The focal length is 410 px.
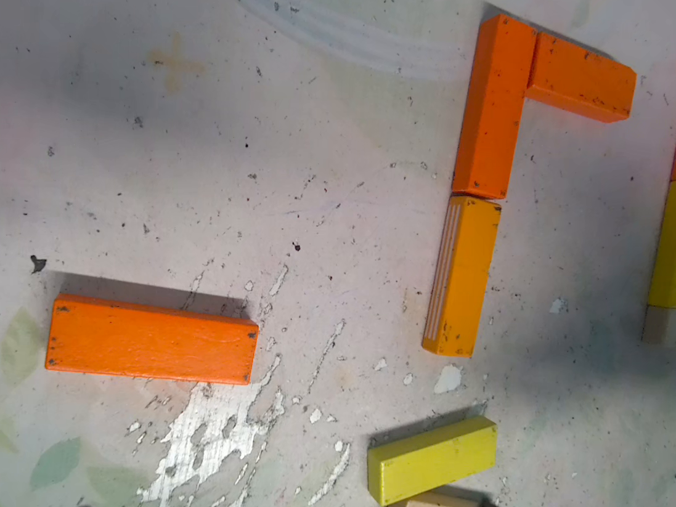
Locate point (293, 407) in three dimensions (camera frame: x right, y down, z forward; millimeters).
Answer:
(-26, 80, 223)

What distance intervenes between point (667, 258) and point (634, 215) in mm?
43

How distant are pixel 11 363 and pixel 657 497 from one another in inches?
20.42

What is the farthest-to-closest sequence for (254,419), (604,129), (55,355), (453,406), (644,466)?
1. (644,466)
2. (604,129)
3. (453,406)
4. (254,419)
5. (55,355)

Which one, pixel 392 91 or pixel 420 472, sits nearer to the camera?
pixel 392 91

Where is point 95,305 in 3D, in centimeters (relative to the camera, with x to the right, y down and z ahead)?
(-10.1, 2.0, 16.0)

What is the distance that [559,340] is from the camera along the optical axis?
0.317 meters

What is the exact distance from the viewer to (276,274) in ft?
0.692

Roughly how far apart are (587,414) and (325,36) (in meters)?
0.322

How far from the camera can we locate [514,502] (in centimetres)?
31.8

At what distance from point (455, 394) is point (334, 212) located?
0.467 feet

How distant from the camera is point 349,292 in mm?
232

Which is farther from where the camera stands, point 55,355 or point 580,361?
point 580,361

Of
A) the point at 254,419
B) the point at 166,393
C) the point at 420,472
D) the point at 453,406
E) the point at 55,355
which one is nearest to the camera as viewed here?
the point at 55,355

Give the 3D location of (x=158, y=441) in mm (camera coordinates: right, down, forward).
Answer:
(-89, 87, 190)

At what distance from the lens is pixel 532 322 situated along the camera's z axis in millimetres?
303

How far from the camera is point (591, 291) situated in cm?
32.6

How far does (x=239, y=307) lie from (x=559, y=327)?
0.235m

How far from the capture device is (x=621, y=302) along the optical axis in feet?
1.128

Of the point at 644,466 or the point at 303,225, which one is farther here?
the point at 644,466

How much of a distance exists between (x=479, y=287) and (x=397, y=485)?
0.392 ft

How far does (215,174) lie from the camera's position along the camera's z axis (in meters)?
0.192

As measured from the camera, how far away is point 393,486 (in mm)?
244
